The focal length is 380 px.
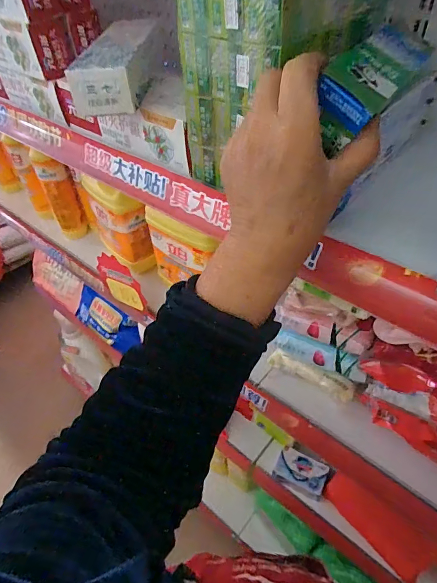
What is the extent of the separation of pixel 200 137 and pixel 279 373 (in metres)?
0.365

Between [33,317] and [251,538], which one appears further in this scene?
[33,317]

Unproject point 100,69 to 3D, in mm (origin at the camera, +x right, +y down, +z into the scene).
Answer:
(-111, -208, 352)

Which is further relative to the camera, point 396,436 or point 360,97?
point 396,436

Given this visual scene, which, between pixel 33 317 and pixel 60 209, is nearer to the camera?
pixel 60 209

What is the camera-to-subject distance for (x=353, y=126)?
23.8 centimetres

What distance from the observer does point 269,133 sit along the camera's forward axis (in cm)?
21.6

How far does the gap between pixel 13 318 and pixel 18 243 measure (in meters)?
0.362

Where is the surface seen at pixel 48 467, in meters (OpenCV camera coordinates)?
(-0.123, 0.127, 0.272)

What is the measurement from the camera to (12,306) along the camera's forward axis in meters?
1.834

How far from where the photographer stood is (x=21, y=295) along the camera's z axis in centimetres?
186.2

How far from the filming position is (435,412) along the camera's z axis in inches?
17.68

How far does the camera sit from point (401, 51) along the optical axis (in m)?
0.303

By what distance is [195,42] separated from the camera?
0.302 meters

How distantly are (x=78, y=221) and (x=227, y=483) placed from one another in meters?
0.849

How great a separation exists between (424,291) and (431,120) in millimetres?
307

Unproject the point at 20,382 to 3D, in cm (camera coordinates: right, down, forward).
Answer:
(-98.0, 45.1, 186.6)

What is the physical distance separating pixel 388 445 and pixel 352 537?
32.3cm

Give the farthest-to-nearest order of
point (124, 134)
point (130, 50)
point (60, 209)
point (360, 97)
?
point (60, 209)
point (124, 134)
point (130, 50)
point (360, 97)

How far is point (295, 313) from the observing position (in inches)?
20.62

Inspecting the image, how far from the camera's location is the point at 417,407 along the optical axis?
460mm

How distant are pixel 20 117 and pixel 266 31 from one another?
42.4cm

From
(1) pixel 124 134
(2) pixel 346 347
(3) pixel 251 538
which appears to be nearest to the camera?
(1) pixel 124 134
